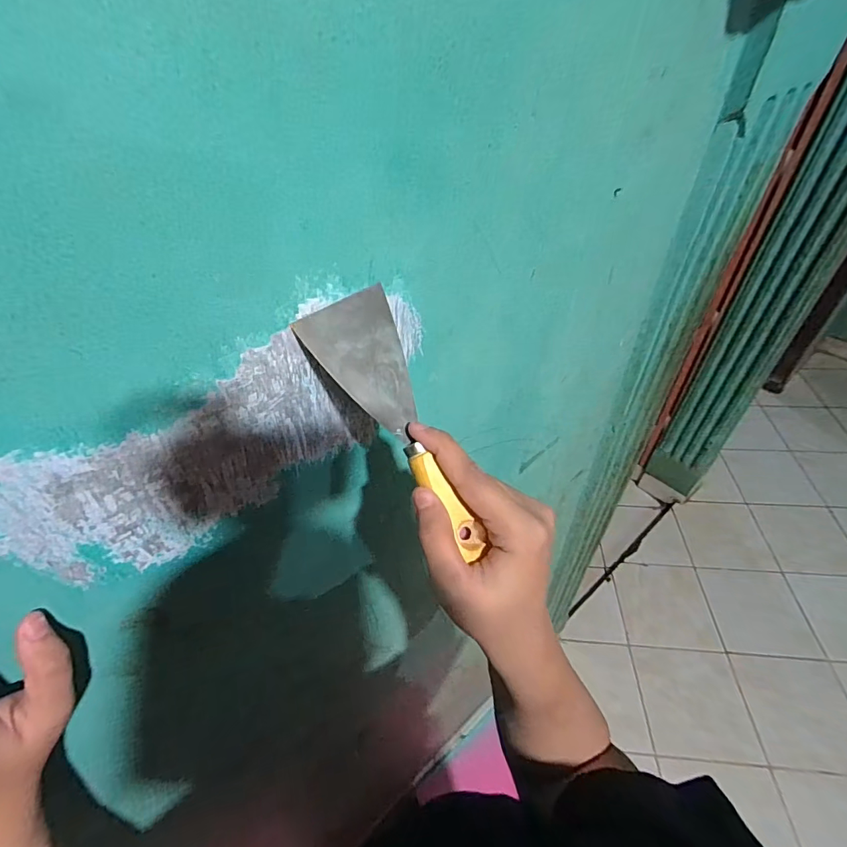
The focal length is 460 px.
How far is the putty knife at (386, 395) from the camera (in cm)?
25.7
